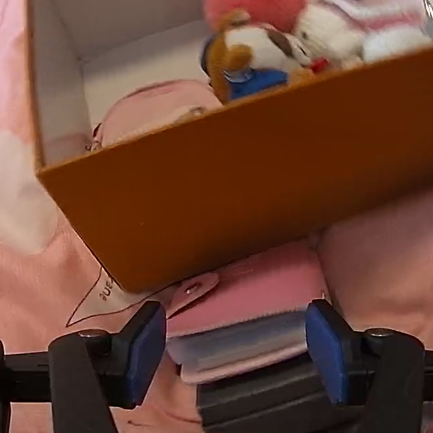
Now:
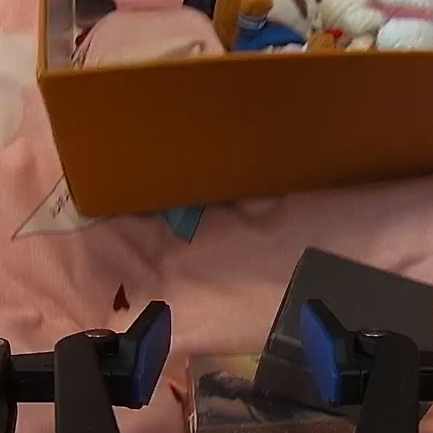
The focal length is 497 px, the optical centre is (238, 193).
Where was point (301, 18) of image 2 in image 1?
[288, 59]
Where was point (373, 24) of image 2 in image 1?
[358, 43]
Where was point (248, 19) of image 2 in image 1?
[233, 73]
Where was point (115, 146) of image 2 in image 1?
[130, 222]
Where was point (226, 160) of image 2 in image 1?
[241, 211]
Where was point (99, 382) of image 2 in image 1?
on the gripper
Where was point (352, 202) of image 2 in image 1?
[386, 221]
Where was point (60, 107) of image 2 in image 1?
[66, 198]
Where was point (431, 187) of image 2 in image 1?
out of view
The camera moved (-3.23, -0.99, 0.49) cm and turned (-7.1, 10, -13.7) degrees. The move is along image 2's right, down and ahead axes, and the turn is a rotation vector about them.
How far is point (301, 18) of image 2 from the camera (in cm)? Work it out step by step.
Same point in image 1: (288, 59)
Lens distortion: too large to triangulate
Estimated depth ~ 25.8 cm
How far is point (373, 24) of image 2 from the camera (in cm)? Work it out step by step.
Same point in image 1: (358, 43)
Lens distortion: too large to triangulate
Estimated depth ~ 25.9 cm
